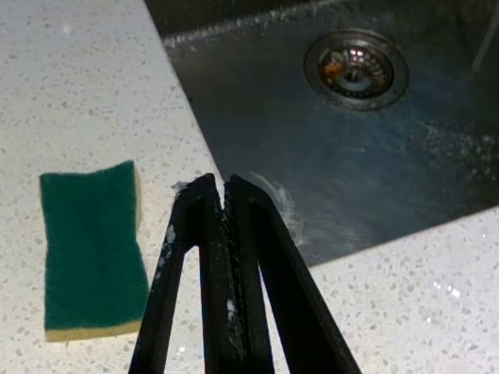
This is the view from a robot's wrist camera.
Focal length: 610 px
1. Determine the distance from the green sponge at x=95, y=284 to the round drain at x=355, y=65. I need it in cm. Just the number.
50.8
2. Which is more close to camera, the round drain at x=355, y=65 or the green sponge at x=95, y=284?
green sponge
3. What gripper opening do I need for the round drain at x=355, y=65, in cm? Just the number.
11.9
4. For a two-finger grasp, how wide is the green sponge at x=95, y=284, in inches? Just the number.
2.0
